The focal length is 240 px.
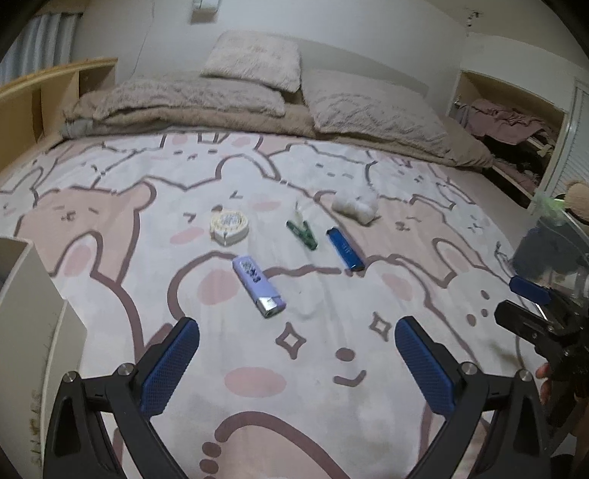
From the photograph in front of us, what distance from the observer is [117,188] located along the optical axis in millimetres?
347

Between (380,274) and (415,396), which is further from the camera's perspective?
(380,274)

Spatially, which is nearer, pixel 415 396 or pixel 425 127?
pixel 415 396

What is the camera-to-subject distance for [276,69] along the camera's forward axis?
72.0 centimetres

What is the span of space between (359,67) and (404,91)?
274 millimetres

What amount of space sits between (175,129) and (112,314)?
2.043ft

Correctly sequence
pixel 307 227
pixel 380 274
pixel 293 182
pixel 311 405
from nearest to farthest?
pixel 311 405
pixel 380 274
pixel 307 227
pixel 293 182

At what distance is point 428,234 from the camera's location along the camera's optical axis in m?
0.40

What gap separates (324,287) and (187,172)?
0.35m

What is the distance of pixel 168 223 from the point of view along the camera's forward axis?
0.30 meters

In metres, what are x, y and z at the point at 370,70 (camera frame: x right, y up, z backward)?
(0.404, 0.912, -0.968)

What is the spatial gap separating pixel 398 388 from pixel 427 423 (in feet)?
0.16

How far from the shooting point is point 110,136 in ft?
1.68

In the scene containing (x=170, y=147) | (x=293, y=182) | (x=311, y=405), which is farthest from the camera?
(x=170, y=147)

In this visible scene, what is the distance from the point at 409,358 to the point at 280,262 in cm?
19.8

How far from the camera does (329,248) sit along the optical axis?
31.6 cm

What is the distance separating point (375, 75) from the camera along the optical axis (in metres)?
0.99

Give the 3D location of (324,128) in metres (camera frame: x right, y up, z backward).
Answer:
(0.100, 0.374, -0.729)

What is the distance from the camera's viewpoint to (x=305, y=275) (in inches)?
10.31

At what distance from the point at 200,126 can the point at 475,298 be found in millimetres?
808

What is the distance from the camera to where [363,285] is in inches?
10.62

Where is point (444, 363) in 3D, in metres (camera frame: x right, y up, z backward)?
(0.056, -0.045, -0.064)

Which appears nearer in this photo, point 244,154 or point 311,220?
point 311,220
